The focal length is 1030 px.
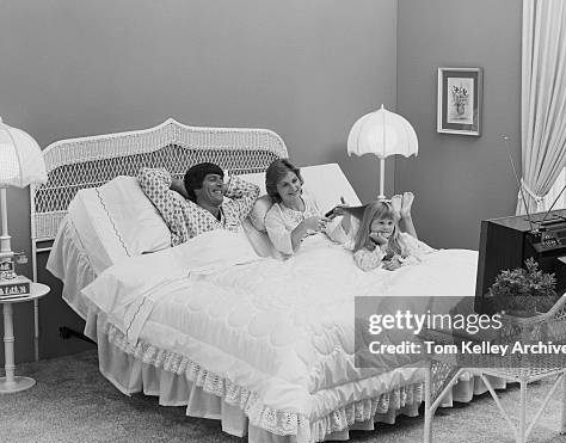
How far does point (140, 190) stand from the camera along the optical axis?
535 centimetres

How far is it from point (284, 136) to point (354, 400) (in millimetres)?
2580

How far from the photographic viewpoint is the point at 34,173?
4.94 meters

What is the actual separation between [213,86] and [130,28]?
64 cm

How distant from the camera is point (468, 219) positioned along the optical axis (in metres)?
6.66

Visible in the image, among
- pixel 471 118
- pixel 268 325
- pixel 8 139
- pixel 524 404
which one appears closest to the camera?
pixel 524 404

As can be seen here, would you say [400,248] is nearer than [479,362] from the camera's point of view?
No

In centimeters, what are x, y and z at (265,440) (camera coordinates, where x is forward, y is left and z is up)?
(408, 7, -87)

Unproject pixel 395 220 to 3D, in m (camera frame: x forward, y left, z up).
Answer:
(5.24, -0.58, 0.01)

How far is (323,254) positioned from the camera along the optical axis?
510 centimetres

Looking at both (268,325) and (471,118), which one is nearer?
(268,325)

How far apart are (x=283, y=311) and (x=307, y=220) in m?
1.25

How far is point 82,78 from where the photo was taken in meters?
5.50

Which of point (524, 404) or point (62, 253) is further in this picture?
point (62, 253)

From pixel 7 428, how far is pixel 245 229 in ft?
5.35

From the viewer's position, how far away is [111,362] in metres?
5.08

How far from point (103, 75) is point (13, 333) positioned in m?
1.46

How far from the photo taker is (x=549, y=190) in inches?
245

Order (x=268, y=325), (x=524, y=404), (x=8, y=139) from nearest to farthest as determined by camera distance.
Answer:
(x=524, y=404)
(x=268, y=325)
(x=8, y=139)

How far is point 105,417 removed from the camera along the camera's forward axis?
466cm

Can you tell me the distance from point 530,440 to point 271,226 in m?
1.77

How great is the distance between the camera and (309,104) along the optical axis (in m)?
6.51

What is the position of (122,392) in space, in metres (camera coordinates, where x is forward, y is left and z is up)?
(4.97, 0.78, -0.83)
